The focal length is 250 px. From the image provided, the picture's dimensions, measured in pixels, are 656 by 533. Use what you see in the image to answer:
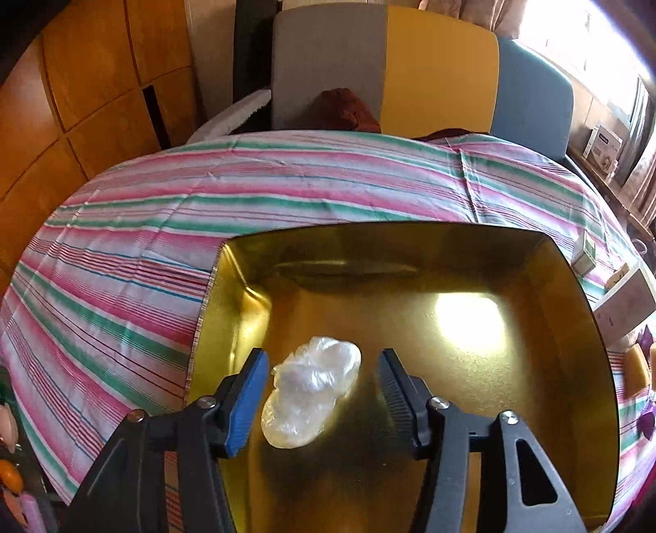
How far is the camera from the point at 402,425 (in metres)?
0.078

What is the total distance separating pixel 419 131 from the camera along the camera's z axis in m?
0.668

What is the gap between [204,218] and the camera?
24.9 centimetres

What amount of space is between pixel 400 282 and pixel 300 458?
0.147 metres

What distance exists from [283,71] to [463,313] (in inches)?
35.01

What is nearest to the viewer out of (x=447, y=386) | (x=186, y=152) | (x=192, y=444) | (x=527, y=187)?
(x=192, y=444)

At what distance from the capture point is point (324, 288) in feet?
0.631

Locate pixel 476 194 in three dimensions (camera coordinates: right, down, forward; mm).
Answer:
(199, -120, 267)

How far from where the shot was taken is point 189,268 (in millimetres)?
212

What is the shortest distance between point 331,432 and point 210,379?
3.10 inches

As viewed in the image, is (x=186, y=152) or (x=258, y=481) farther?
(x=186, y=152)

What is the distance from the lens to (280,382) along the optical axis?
11.9cm

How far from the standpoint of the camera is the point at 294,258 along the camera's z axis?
182 mm

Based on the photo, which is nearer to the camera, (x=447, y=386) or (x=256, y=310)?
(x=447, y=386)

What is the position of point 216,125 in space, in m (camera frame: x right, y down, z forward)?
(-0.256, -0.388, 0.479)

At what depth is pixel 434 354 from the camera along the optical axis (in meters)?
0.160

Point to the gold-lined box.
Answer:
(574, 328)

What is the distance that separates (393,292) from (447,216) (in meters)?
0.124

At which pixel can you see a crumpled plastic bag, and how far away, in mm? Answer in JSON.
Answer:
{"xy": [314, 390], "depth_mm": 115}
